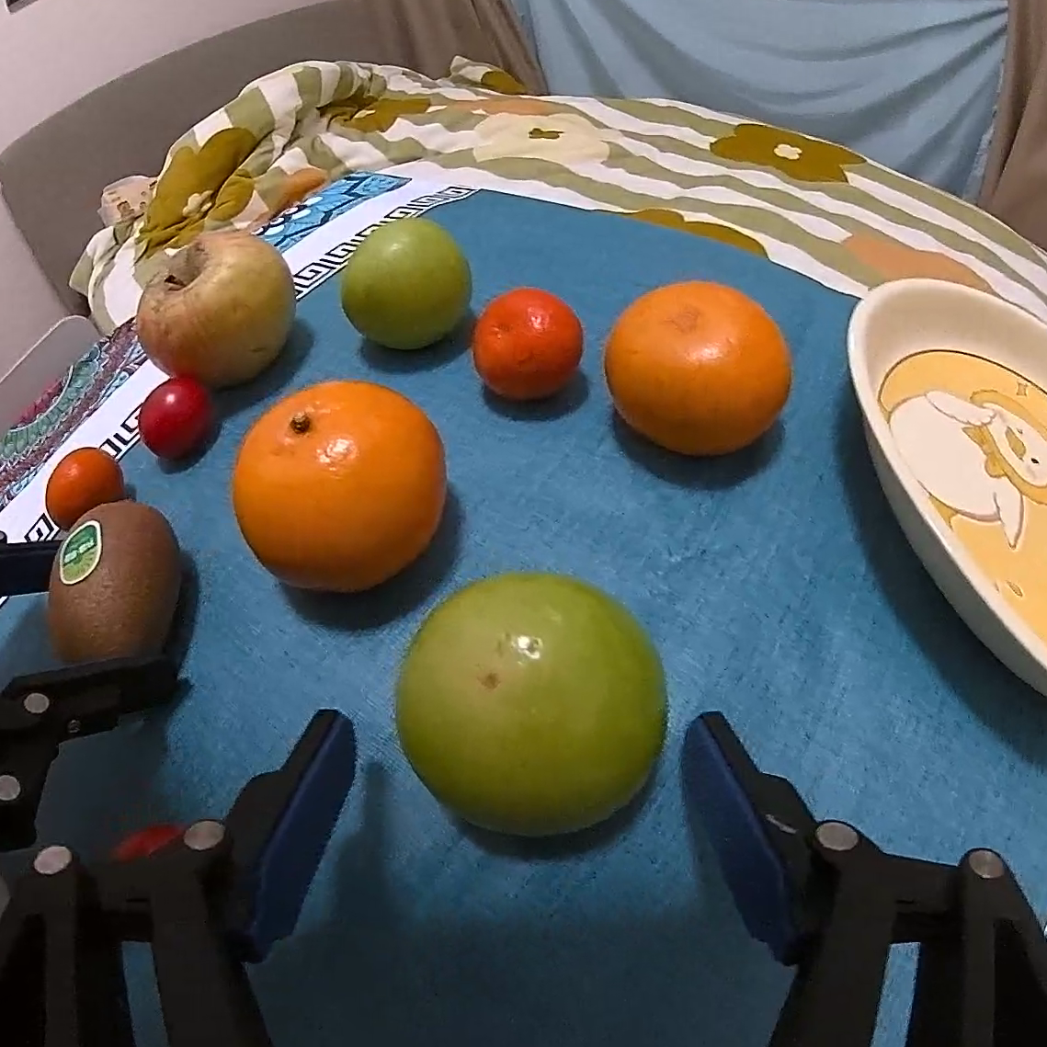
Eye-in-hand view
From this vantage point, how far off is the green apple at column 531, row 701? 3.4 in.
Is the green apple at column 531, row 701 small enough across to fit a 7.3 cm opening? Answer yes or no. Yes.
